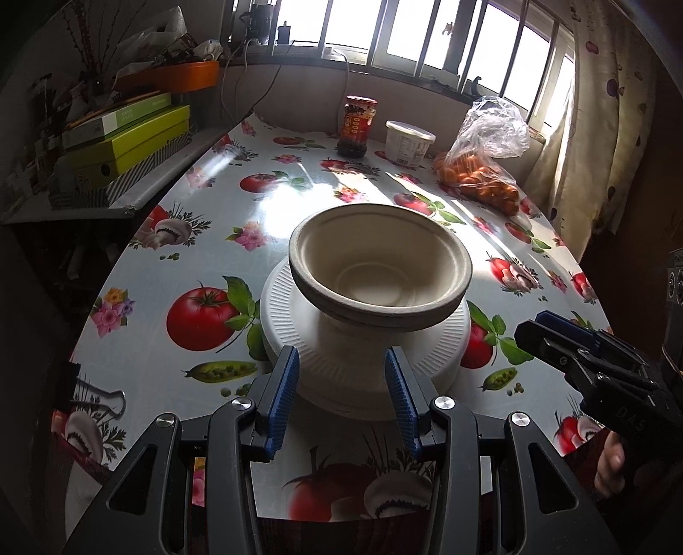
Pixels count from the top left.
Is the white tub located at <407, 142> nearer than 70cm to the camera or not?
Yes.
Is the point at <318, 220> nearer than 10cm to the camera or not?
No.
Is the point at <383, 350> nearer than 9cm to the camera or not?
No.
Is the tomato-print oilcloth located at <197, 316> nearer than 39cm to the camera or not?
Yes.
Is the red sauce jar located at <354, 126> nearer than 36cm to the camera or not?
No.
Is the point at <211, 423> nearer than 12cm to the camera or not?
Yes.
